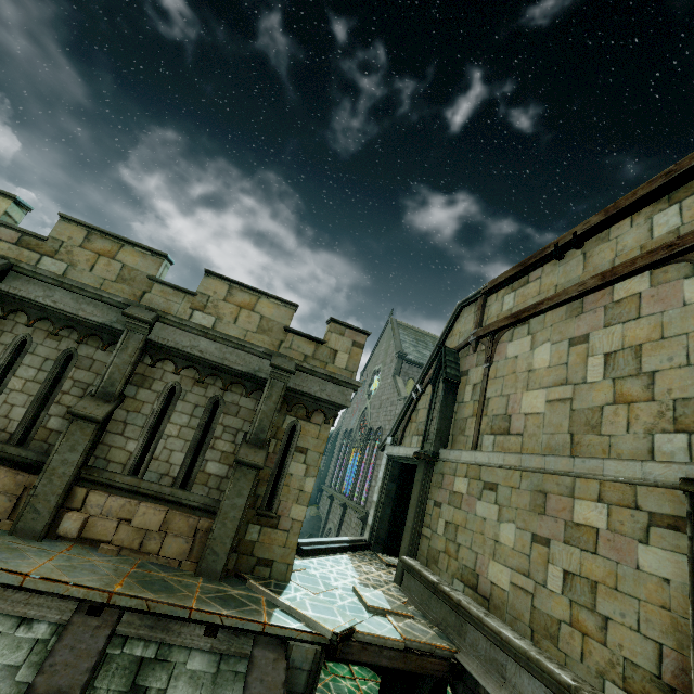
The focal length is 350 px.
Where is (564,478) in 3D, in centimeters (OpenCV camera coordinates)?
(424, 257, 677)

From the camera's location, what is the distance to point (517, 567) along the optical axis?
705 cm

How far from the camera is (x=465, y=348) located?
498 inches

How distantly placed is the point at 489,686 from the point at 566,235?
1014 centimetres

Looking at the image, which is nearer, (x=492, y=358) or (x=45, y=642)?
(x=45, y=642)

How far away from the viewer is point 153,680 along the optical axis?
17.5 feet

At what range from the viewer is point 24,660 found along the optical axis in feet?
16.4

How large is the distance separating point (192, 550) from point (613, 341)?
32.6 ft

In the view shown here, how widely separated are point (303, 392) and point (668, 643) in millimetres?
7480

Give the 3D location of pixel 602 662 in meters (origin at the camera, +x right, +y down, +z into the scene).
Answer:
(3.79, 4.67, 5.14)

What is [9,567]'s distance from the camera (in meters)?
5.48

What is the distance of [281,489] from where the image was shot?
8.50m

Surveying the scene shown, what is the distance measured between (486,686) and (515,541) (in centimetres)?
250

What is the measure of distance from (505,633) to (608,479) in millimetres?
3355

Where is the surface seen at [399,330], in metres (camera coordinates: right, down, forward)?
(5.97, -1.91, 39.38)

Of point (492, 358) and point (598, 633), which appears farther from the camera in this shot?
point (492, 358)

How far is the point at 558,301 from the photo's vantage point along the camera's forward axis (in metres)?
8.73

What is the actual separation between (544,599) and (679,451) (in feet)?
11.3

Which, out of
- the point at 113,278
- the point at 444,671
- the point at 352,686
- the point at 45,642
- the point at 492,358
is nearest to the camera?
the point at 45,642

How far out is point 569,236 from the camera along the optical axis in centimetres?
918

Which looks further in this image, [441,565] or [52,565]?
[441,565]

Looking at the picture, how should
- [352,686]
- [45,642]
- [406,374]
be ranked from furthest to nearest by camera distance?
[406,374], [352,686], [45,642]

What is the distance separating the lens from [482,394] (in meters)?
10.7
